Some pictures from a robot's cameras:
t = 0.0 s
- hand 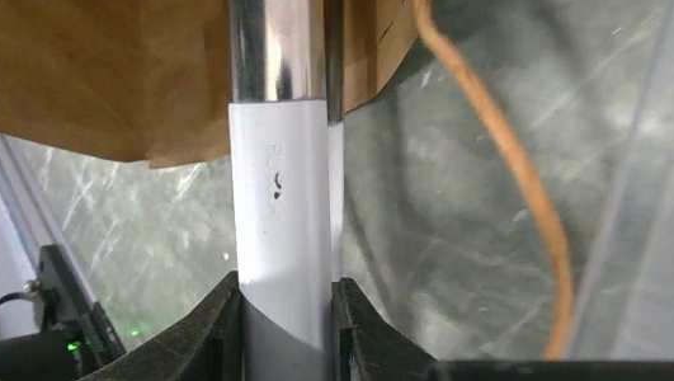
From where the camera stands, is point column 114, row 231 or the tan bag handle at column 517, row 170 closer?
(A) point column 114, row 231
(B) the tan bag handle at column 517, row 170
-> (B)
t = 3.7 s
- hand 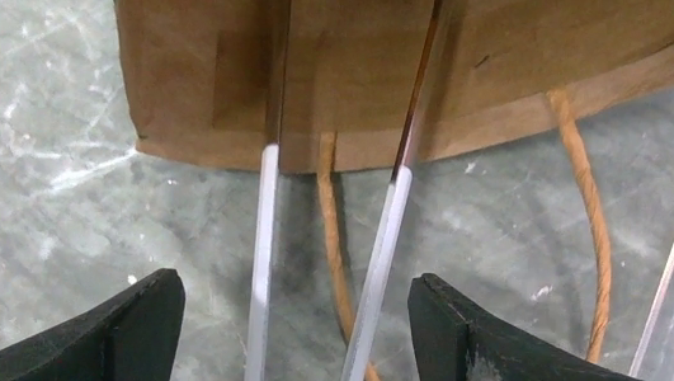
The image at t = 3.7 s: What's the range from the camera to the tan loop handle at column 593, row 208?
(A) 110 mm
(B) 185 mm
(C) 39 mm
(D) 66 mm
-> (B)
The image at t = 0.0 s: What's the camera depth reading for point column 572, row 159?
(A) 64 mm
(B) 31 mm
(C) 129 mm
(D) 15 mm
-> (C)
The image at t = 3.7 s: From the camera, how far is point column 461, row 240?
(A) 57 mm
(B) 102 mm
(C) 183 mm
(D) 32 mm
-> (C)
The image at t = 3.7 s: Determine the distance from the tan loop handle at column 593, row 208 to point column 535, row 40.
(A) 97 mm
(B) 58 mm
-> (B)
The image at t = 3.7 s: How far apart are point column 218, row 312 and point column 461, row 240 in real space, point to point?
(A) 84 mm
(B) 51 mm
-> (A)
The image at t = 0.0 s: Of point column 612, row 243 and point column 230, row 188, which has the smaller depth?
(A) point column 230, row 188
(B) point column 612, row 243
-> (B)
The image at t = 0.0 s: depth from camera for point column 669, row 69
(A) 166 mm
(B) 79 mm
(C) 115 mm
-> (C)
